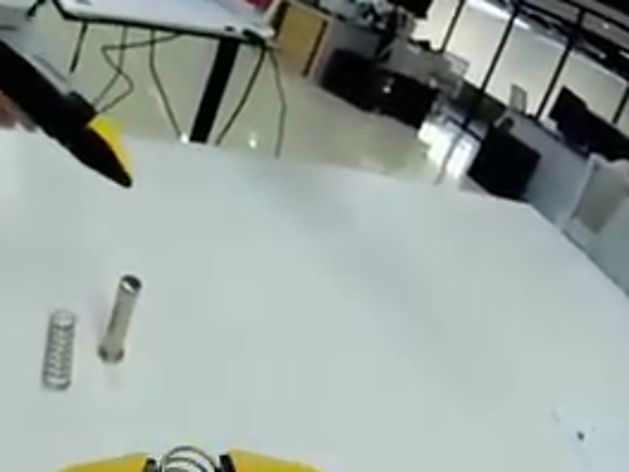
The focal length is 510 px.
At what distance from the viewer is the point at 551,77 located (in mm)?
4884

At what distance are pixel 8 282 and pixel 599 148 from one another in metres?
4.69

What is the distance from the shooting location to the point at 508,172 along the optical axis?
4.38 metres

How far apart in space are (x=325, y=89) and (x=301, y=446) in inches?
193.38

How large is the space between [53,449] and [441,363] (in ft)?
1.06

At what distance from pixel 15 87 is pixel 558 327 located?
2.175 feet

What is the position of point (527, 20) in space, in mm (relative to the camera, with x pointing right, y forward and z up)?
(2547, 4990, 2325)

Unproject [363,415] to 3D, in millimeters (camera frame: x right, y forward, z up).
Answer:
(38, 331, -121)

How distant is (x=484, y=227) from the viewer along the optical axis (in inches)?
32.39

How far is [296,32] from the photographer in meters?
4.81

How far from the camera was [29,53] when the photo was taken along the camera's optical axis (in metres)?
0.25

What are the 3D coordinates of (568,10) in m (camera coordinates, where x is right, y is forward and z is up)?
(2.986, 4.717, 2.377)

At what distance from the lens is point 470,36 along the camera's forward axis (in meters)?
5.29

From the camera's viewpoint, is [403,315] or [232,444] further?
[403,315]

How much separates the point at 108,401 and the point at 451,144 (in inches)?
201.76

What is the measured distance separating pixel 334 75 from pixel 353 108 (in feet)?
1.29

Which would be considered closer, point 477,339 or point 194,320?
point 194,320

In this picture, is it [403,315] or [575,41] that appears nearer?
[403,315]

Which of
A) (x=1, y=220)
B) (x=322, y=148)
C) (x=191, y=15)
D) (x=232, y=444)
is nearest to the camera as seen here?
(x=232, y=444)

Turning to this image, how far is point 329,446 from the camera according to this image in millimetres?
295

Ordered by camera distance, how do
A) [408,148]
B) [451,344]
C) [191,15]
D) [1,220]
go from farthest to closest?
[408,148] > [191,15] > [451,344] > [1,220]

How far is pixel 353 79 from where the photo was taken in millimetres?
4910

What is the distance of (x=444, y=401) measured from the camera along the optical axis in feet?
1.26
